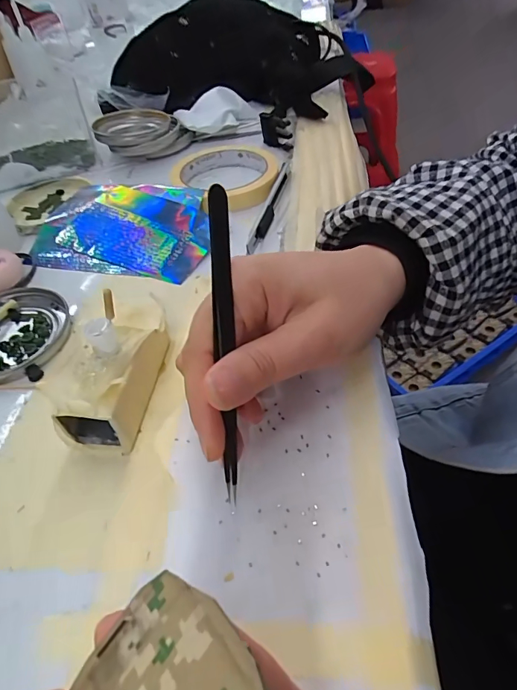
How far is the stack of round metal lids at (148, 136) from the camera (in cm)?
45.6
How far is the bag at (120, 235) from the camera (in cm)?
34.3
